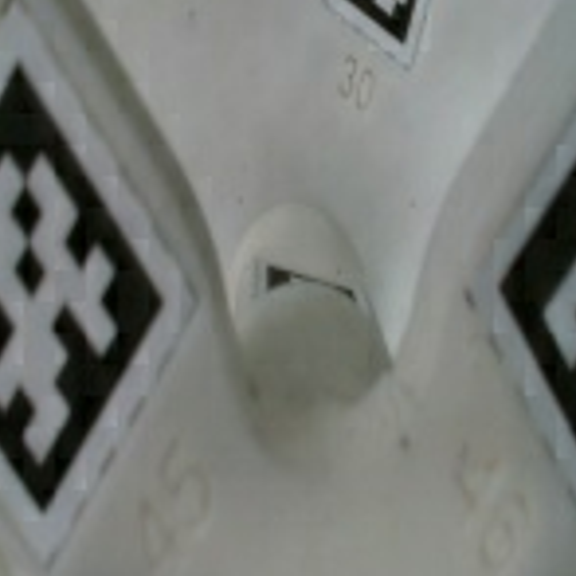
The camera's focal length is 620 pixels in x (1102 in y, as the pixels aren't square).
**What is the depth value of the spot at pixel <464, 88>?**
168 mm

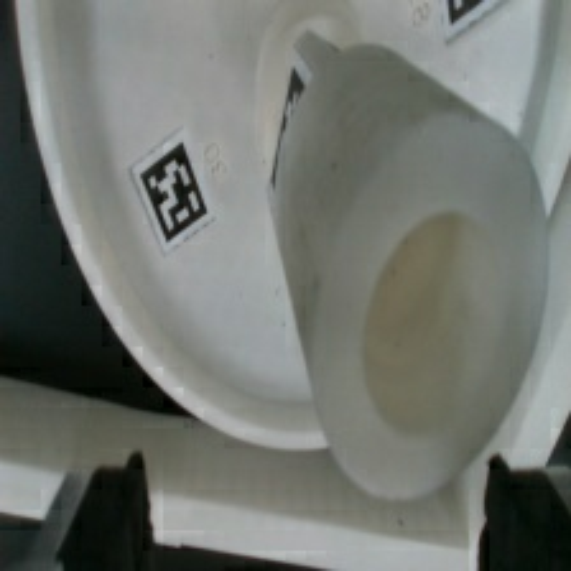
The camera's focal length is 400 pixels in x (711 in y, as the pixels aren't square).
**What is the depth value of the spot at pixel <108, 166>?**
167 mm

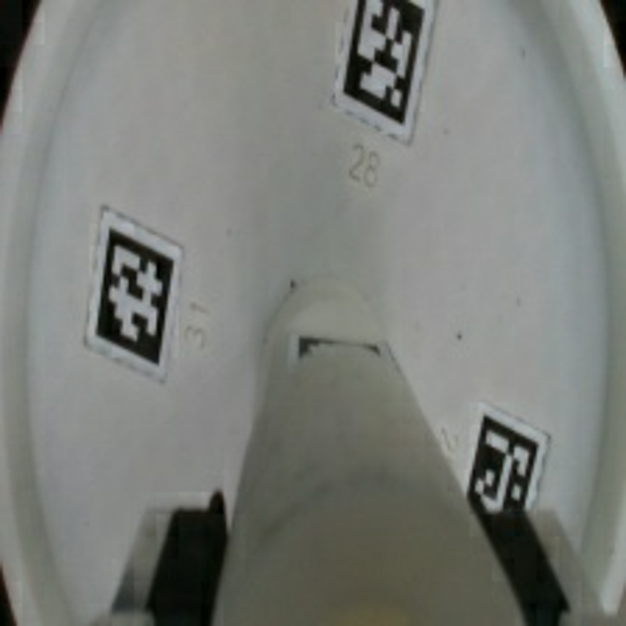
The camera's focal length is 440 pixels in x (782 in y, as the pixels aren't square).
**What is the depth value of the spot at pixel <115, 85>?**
147 mm

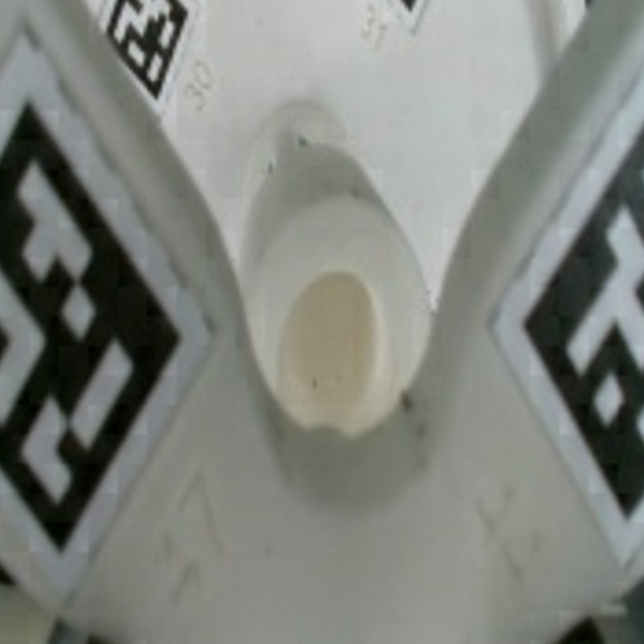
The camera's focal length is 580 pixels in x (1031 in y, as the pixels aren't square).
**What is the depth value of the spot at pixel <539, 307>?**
64 mm

